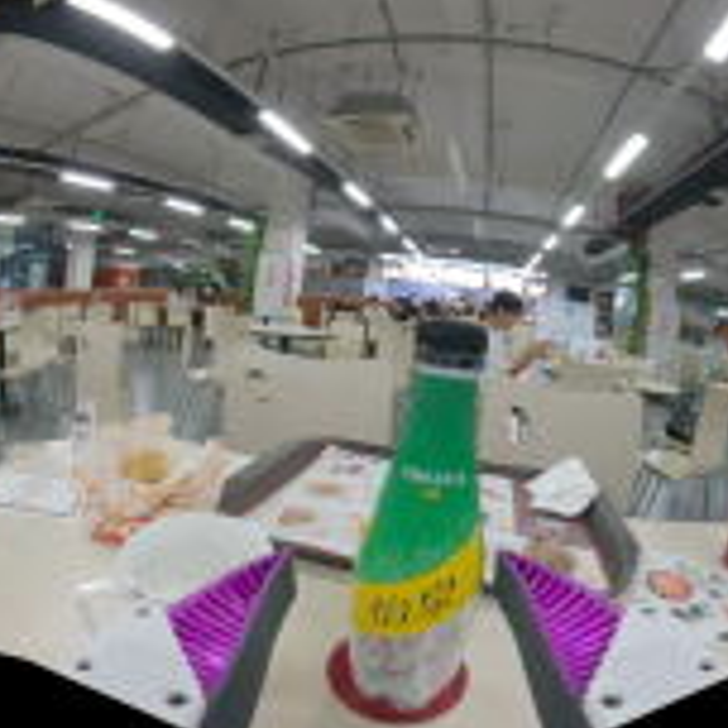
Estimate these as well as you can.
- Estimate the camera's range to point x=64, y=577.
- 0.24 m.
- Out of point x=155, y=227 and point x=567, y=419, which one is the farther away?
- Point x=155, y=227.
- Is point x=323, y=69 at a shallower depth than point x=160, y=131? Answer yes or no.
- Yes.
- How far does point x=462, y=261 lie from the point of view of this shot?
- 7.36 m.
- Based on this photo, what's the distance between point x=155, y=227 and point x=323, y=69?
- 5.09 m.
